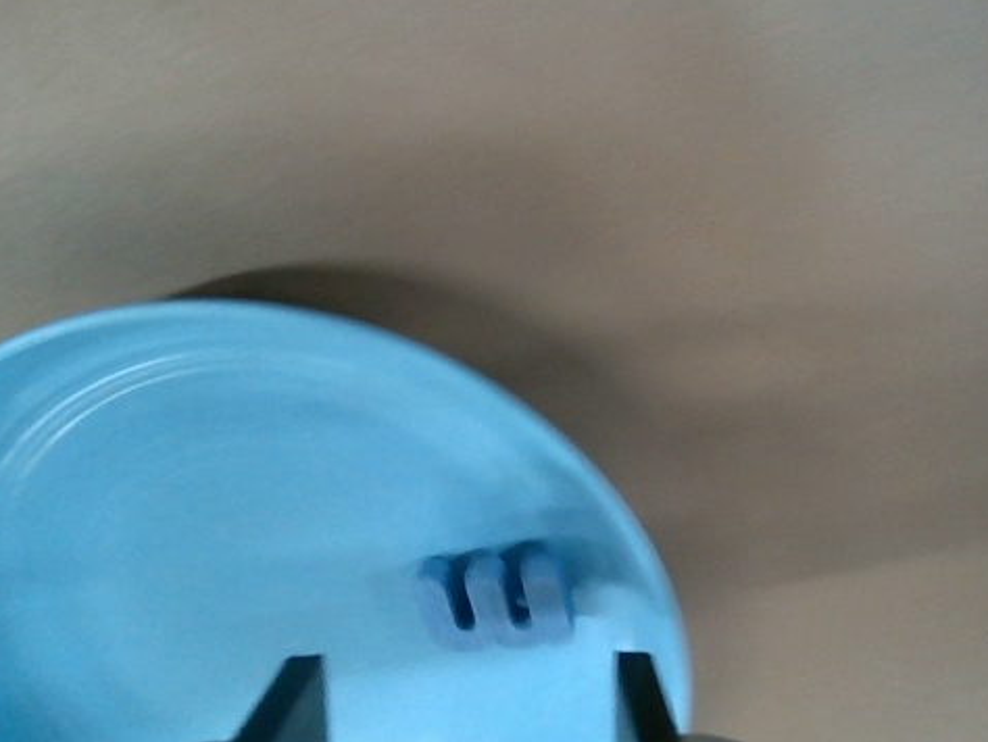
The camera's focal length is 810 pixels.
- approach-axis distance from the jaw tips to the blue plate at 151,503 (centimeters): 3.0
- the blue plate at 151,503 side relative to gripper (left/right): left
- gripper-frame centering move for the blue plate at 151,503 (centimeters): 7.8 left / 3.2 up
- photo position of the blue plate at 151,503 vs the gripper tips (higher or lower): higher
